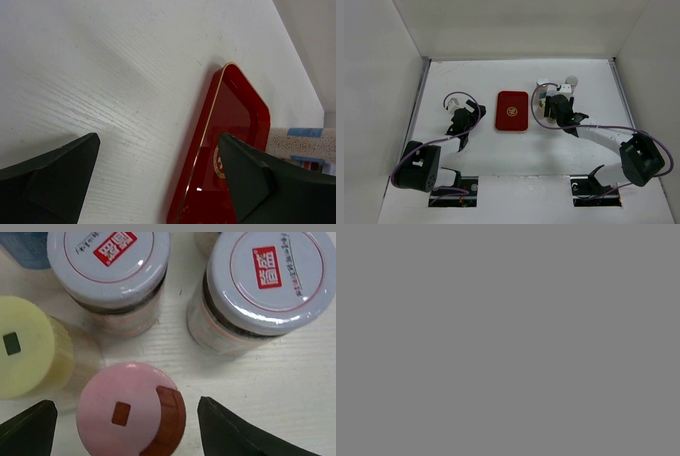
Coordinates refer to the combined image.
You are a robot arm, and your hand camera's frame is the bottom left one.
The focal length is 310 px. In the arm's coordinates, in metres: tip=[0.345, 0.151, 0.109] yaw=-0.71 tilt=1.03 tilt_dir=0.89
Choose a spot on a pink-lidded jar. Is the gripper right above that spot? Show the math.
Pink-lidded jar: pixel (130, 417)
Going straight down, the gripper lands at: (126, 405)
Error right in the picture ~ 0.003 m
Error up in the picture ~ -0.005 m
Picture right, in the arm's axes = (cos(yaw), sin(yaw)) = (cos(-0.71), sin(-0.71)) = (0.758, -0.652)
Picture up, in the arm's axes = (-sin(yaw), cos(yaw)) = (0.652, 0.758)
Move = error right * picture right + error up * picture up = 0.003 * (0.758, -0.652) + (-0.005) * (0.652, 0.758) = (-0.001, -0.006) m
Target = tip + move = (0.345, 0.151) + (-0.001, -0.006) = (0.344, 0.145) m
Length of the move = sqrt((-0.001)**2 + (-0.006)**2) = 0.006 m
Lined up (within 0.02 m)? 0.006 < 0.02, so yes
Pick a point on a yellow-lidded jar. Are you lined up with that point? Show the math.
Yellow-lidded jar: pixel (8, 348)
Going straight down, the gripper lands at: (126, 405)
Error right in the picture ~ -0.049 m
Error up in the picture ~ 0.025 m
Picture right, in the arm's axes = (cos(yaw), sin(yaw)) = (cos(-0.71), sin(-0.71)) = (0.758, -0.652)
Picture up, in the arm's axes = (-sin(yaw), cos(yaw)) = (0.652, 0.758)
Move = error right * picture right + error up * picture up = -0.049 * (0.758, -0.652) + 0.025 * (0.652, 0.758) = (-0.021, 0.051) m
Target = tip + move = (0.345, 0.151) + (-0.021, 0.051) = (0.324, 0.202) m
Length of the move = sqrt((-0.021)**2 + 0.051**2) = 0.055 m
Lined up (within 0.02 m)? 0.055 >= 0.02, so no
